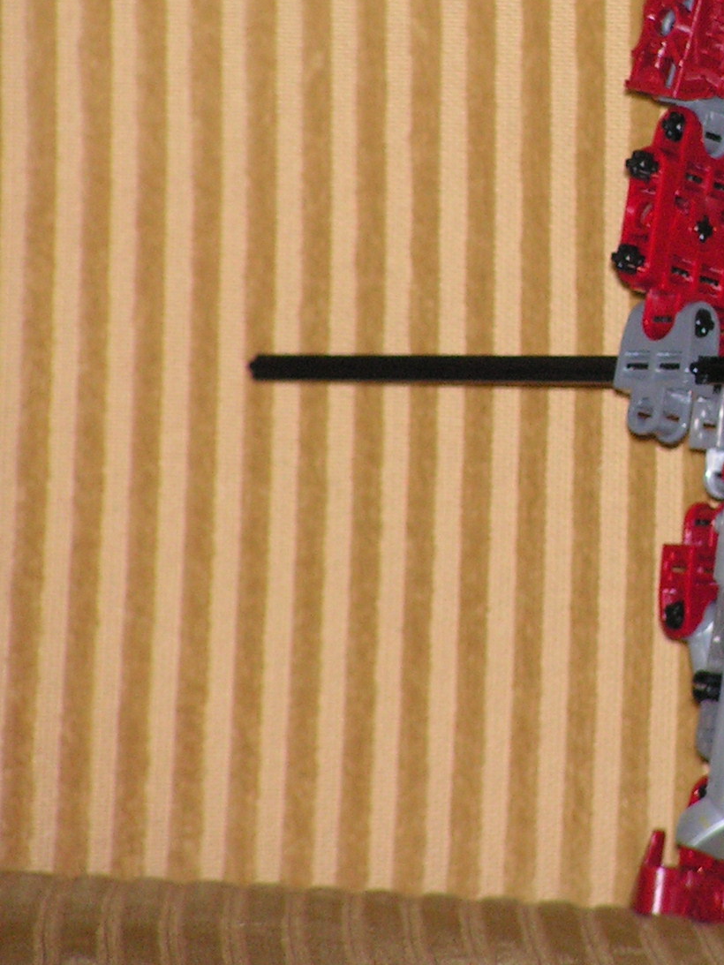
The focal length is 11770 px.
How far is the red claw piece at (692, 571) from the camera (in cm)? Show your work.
Edges: (690, 506), (686, 639)
Real size ≈ 2.2 cm
Size in the image = √((690 - 686)² + (639 - 506)²) = 133 px
Depth = focal length · real size / size in the image = 11770 · 2.2 / 133 = 194.7 cm
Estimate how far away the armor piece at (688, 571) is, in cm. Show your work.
Edges: (692, 505), (688, 638)
Real size ≈ 2.2 cm
Size in the image = √((692 - 688)² + (638 - 505)²) = 133 px
Depth = focal length · real size / size in the image = 11770 · 2.2 / 133 = 194.7 cm
